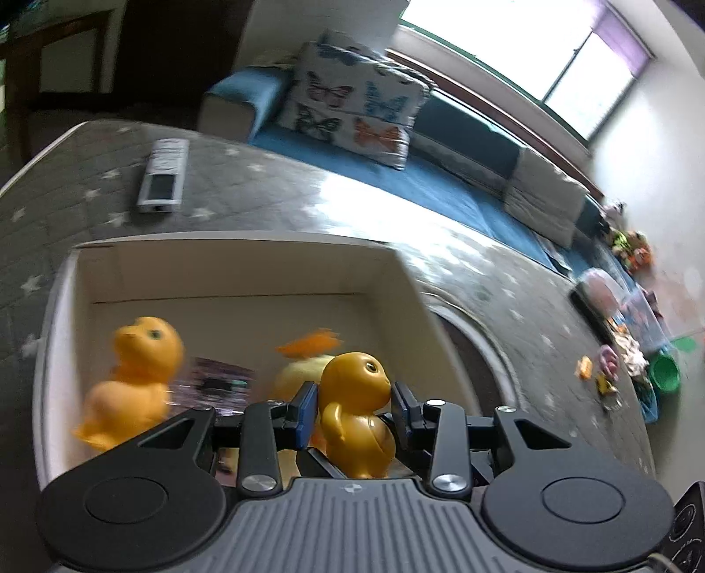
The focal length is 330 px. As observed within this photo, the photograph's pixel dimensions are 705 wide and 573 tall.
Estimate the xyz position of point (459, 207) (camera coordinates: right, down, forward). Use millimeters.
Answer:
(489, -485, 1430)

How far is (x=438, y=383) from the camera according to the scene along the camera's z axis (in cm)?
25.0

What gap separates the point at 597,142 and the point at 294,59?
8.819ft

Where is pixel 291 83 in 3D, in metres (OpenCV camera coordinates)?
(-0.287, -1.020, 1.197)

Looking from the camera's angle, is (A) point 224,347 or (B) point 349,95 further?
(B) point 349,95

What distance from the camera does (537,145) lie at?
188.5cm

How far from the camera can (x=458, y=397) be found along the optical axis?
23.1 cm

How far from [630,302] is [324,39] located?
2.256 meters

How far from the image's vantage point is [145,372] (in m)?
0.158

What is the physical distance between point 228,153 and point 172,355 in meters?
0.360

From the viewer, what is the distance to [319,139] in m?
1.270

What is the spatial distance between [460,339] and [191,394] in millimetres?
299

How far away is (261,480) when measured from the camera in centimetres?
6.3

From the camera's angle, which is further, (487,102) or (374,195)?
(487,102)

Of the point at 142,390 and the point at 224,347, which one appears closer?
the point at 142,390

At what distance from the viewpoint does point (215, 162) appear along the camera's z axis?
390 millimetres

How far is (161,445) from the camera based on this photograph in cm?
7.3

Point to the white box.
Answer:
(238, 273)
